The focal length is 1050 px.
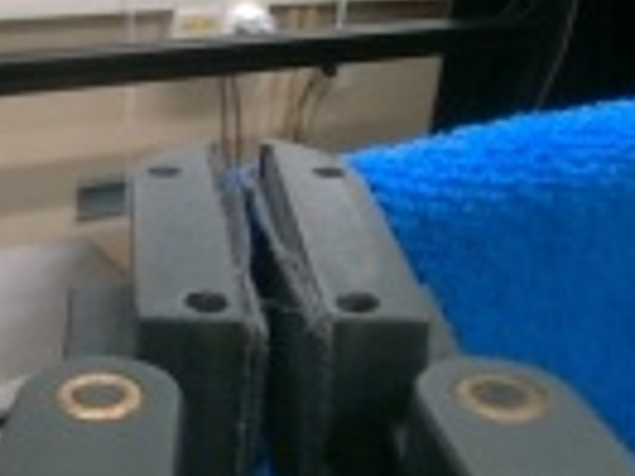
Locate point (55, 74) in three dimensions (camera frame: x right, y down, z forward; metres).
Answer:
(-0.268, -0.167, 1.033)

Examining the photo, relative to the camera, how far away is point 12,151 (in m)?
1.423

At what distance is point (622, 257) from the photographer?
160mm

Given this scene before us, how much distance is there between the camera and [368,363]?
8.0 cm

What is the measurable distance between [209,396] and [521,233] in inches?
2.78

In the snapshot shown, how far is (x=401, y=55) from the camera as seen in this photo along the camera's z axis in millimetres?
1387

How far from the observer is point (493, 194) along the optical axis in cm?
13.4

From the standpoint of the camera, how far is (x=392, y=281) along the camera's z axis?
8.5cm

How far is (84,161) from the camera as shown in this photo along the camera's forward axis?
59.57 inches

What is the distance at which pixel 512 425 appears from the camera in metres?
0.072

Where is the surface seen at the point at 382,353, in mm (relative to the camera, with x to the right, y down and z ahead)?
(4, 8, 81)

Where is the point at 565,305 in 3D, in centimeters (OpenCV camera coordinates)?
(3.4, 0.9, 15.5)

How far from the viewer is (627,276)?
0.538 ft
